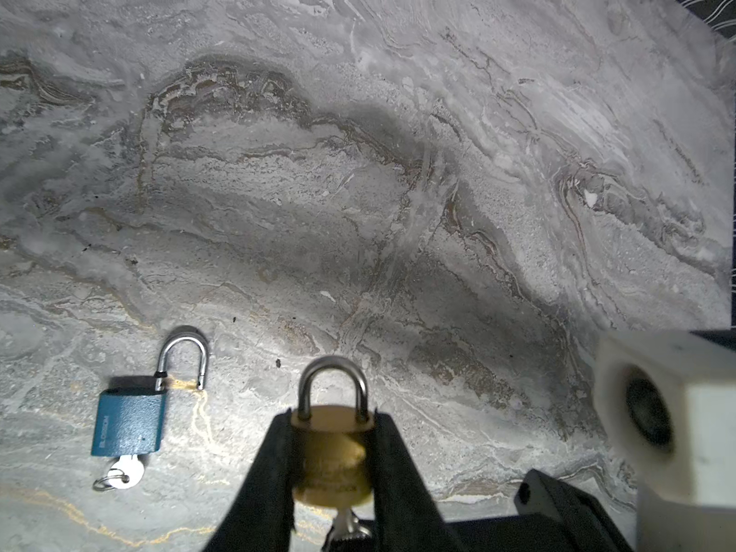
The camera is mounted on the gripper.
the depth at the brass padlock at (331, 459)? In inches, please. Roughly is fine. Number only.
3

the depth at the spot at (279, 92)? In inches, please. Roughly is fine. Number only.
9

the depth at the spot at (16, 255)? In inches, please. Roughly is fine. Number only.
7

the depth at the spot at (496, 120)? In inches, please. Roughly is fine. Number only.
13

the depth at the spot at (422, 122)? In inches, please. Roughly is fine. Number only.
11

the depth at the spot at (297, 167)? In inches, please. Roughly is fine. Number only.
9

